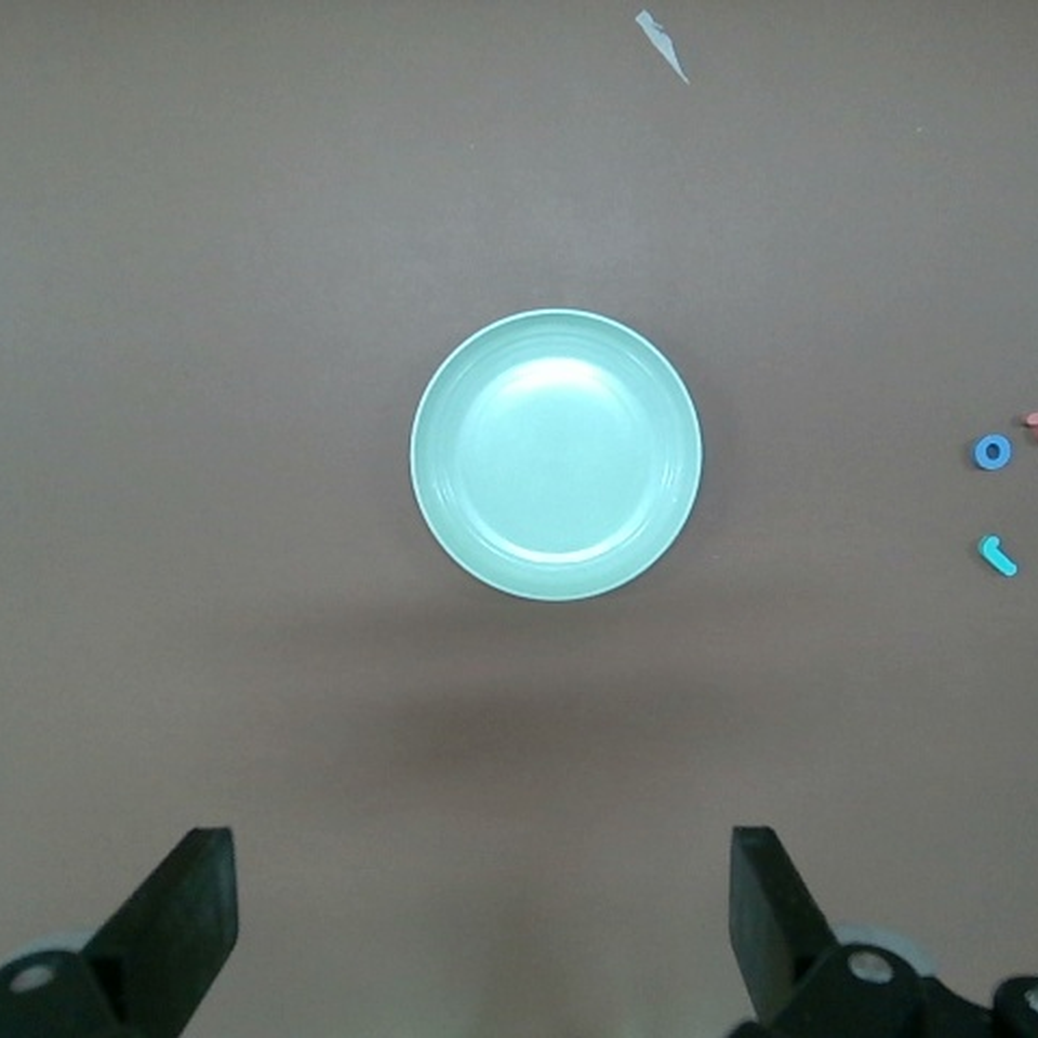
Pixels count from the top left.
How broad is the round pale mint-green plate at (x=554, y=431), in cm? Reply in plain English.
The round pale mint-green plate at (x=554, y=431) measures 19.5 centimeters across.
